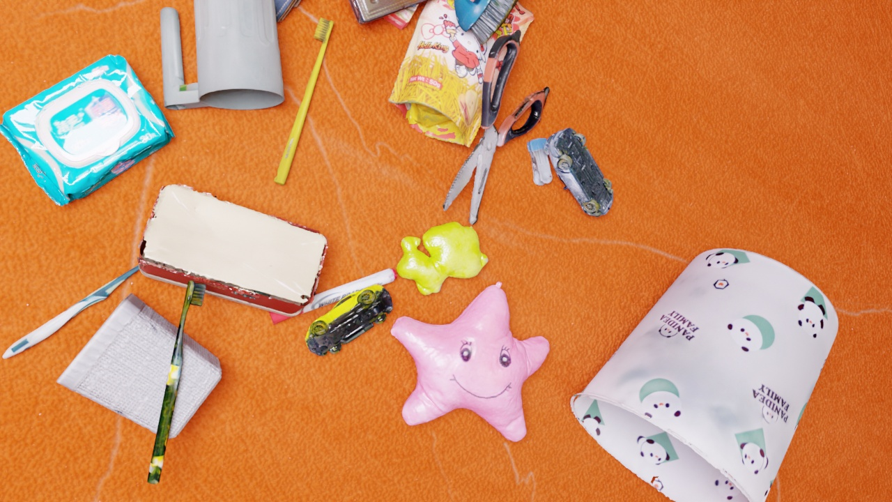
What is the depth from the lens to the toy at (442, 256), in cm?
74.0
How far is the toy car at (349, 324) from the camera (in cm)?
69.9
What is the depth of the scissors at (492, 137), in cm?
73.6
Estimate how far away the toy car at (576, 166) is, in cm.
79.2
